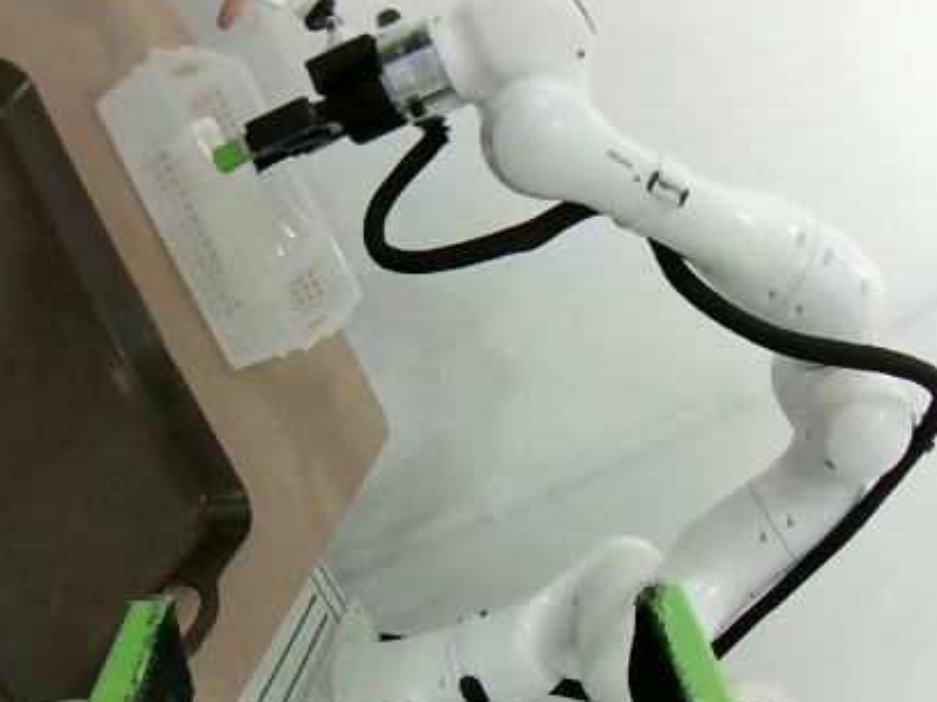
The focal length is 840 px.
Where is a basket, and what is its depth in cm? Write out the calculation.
Position in the image: (247, 233)
Edges: (153, 53), (303, 346)
Size in pixels = √((303 − 153)² + (346 − 53)²) = 329 px
Actual size ≈ 28.3 cm
Distance = focal length × actual size / size in pixels = 840 × 28.3 / 329 = 72.3 cm
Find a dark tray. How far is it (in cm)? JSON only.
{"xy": [10, 403], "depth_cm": 45.4}
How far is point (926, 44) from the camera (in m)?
1.199
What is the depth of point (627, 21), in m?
1.307
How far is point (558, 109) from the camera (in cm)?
62.4
